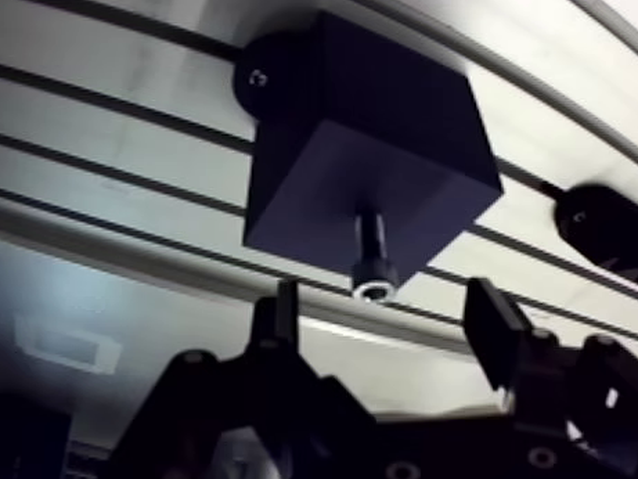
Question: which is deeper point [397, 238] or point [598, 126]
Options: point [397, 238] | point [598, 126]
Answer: point [598, 126]

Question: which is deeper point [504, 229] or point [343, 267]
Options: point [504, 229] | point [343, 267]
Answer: point [504, 229]

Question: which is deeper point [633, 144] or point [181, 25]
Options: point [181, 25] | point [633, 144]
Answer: point [633, 144]

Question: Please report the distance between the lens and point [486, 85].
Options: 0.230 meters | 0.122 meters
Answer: 0.230 meters

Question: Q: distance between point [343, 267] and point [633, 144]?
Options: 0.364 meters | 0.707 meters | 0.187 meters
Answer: 0.187 meters

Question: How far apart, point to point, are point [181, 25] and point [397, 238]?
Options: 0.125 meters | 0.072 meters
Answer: 0.125 meters

